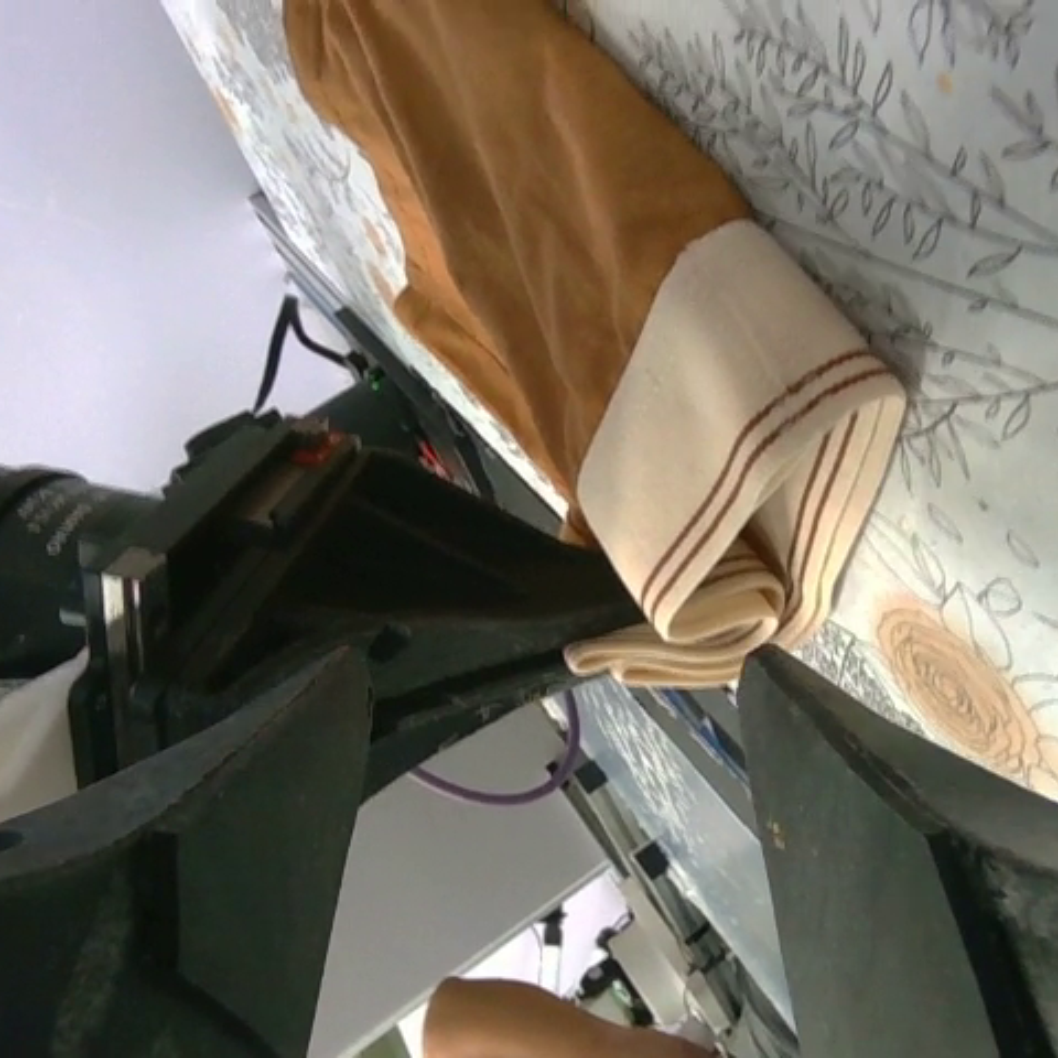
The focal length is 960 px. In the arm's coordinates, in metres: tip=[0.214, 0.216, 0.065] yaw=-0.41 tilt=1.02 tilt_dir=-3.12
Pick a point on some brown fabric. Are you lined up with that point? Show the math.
Brown fabric: pixel (541, 175)
Going straight down, the gripper lands at: (744, 528)
Gap right in the image ≈ -0.074 m
Gap up in the image ≈ 0.005 m
Image right, in the arm's axes = (cos(yaw), sin(yaw)) = (cos(-0.41), sin(-0.41)) = (0.917, -0.399)
Image up, in the arm's axes = (-sin(yaw), cos(yaw)) = (0.399, 0.917)
Move = gap right × image right + gap up × image up = -0.074 × (0.917, -0.399) + 0.005 × (0.399, 0.917) = (-0.066, 0.034) m
Goal = tip + move = (0.214, 0.216) + (-0.066, 0.034) = (0.148, 0.250) m
Distance to move = √((-0.066)² + 0.034²) = 0.074 m
Lined up (within 0.02 m)? 0.074 ≥ 0.02, so no
